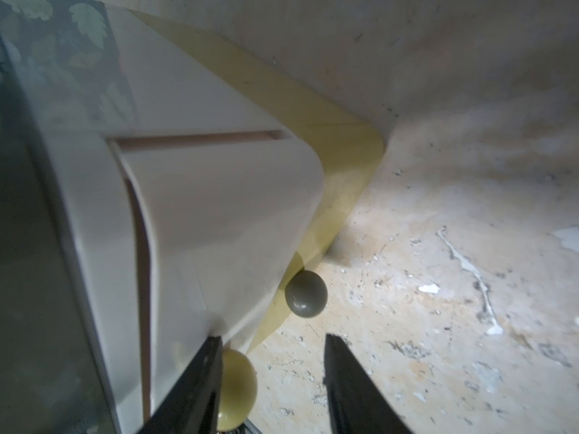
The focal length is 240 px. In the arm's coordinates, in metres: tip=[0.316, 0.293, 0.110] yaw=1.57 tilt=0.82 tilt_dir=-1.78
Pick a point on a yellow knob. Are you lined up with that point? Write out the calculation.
Yellow knob: pixel (238, 387)
Spot straight below the gripper: (378, 260)
Error right in the image ≈ -0.008 m
Error up in the image ≈ -0.018 m
Image right, in the arm's axes = (cos(yaw), sin(yaw)) = (cos(1.57), sin(1.57)) = (0.001, 1.000)
Image up, in the arm's axes = (-sin(yaw), cos(yaw)) = (-1.000, 0.001)
Move = error right × image right + error up × image up = -0.008 × (0.001, 1.000) + (-0.018) × (-1.000, 0.001) = (0.018, -0.008) m
Target = tip + move = (0.316, 0.293) + (0.018, -0.008) = (0.334, 0.285) m
Length of the move = √(0.018² + (-0.008)²) = 0.01970 m
Lined up (within 0.02 m)? 0.01970 < 0.02, so yes
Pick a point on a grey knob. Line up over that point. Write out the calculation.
Grey knob: pixel (307, 294)
Spot straight below the gripper: (378, 260)
Error right in the image ≈ -0.022 m
Error up in the image ≈ -0.014 m
Image right, in the arm's axes = (cos(yaw), sin(yaw)) = (cos(1.57), sin(1.57)) = (0.001, 1.000)
Image up, in the arm's axes = (-sin(yaw), cos(yaw)) = (-1.000, 0.001)
Move = error right × image right + error up × image up = -0.022 × (0.001, 1.000) + (-0.014) × (-1.000, 0.001) = (0.014, -0.022) m
Target = tip + move = (0.316, 0.293) + (0.014, -0.022) = (0.330, 0.271) m
Length of the move = √(0.014² + (-0.022)²) = 0.026 m
Lined up before moving (within 0.02 m)? 0.026 ≥ 0.02, so no
